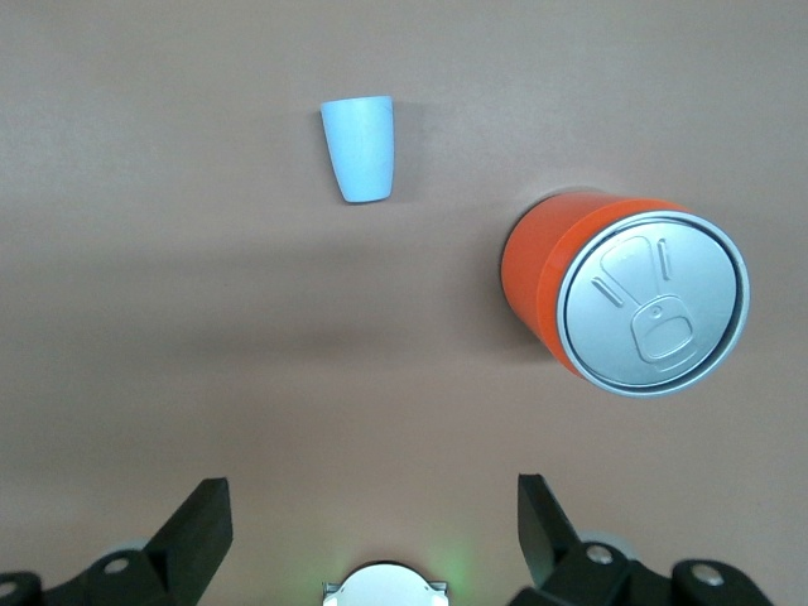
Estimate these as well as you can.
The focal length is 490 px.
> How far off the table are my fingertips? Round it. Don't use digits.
forty-six centimetres
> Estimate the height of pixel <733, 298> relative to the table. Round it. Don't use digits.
twenty centimetres
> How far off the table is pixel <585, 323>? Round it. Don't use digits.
twenty-one centimetres
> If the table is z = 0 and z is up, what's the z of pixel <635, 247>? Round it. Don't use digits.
twenty centimetres
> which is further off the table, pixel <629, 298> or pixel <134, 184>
pixel <629, 298>
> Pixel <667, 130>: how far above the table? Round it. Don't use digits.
zero centimetres
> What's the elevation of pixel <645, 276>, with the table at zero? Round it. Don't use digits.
twenty centimetres
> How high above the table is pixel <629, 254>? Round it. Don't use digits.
twenty centimetres
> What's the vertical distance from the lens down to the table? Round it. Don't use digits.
sixty centimetres
